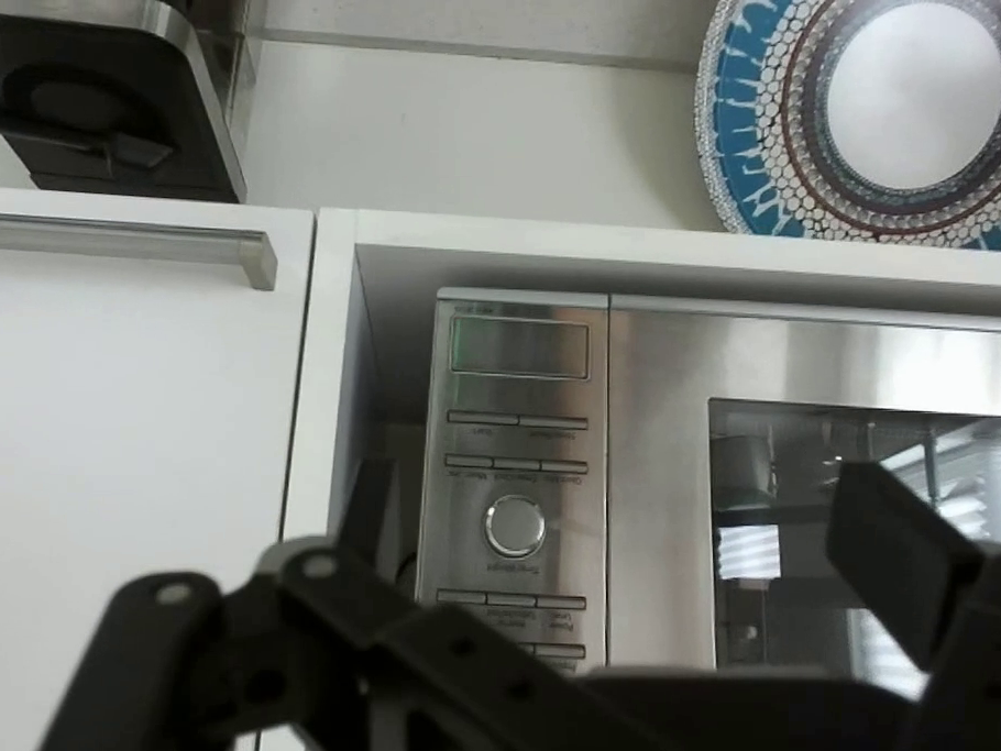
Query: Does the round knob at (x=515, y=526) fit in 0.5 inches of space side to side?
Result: No.
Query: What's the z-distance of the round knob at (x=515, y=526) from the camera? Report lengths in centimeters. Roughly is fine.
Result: 37 centimeters.
